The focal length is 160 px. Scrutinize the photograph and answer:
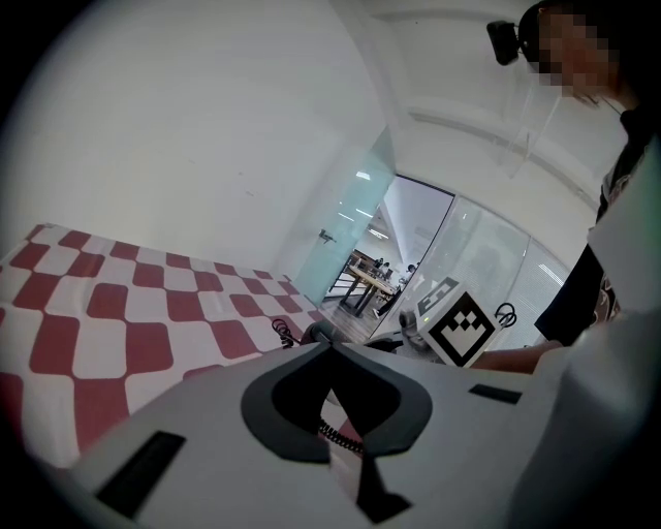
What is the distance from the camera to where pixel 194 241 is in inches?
29.30

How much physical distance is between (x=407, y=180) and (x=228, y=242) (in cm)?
239.1

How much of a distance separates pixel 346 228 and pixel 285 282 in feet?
4.336

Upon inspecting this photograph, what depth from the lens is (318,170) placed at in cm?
114.7

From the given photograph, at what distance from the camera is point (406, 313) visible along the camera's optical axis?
175mm

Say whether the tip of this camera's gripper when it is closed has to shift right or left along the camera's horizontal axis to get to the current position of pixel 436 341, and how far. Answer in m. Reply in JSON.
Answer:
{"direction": "right", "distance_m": 0.085}

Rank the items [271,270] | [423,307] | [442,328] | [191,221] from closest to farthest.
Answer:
[442,328] < [423,307] < [191,221] < [271,270]

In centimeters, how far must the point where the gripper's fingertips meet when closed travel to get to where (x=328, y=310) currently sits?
257.9

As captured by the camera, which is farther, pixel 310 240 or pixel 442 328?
pixel 310 240

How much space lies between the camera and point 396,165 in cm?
186.8

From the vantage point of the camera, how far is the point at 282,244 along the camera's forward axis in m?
1.287

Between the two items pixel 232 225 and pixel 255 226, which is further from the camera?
pixel 255 226

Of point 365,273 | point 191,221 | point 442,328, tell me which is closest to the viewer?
point 442,328

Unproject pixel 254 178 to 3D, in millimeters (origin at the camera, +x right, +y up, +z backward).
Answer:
(-472, 542, -840)

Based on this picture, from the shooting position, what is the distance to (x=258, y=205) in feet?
3.142

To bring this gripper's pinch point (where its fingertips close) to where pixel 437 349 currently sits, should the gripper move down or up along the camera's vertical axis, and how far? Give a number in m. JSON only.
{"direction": "down", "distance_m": 0.021}

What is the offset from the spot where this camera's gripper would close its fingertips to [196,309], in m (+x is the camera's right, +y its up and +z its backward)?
(-0.257, -0.029, -0.122)

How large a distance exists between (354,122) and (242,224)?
1.281m

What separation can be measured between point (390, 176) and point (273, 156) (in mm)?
1690

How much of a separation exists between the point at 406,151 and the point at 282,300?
8.789ft

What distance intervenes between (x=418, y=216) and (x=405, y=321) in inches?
109.07

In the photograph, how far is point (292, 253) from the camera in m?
1.384

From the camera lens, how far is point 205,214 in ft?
2.379

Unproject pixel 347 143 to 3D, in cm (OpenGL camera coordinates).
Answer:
(14.9, 108.2, -116.8)

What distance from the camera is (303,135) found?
886 mm

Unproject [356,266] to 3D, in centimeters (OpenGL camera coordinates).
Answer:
(50.1, -1.3, -295.1)

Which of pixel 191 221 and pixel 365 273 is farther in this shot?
pixel 365 273
